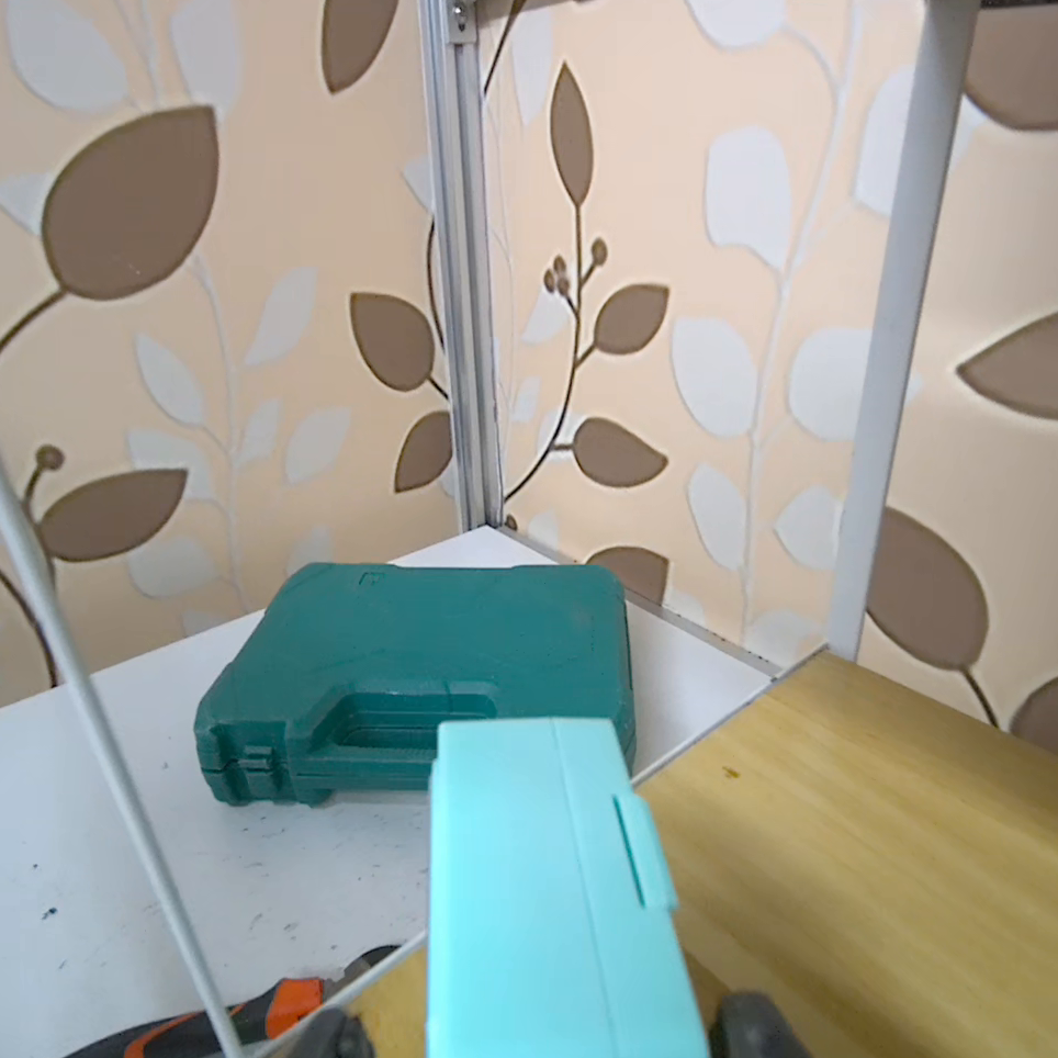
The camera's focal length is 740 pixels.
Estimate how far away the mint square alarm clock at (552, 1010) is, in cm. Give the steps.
Real span: about 3.0 cm
Edge pixels: (427, 1008), (698, 1013)
Span in pixels = sqrt((698 - 427)^2 + (1013 - 1008)^2) = 271 px
Depth = focal length * real span / span in pixels = 740 * 3.0 / 271 = 8.2 cm
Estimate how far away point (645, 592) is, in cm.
64.3
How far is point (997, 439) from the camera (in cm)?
39.2
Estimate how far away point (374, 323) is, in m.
0.653
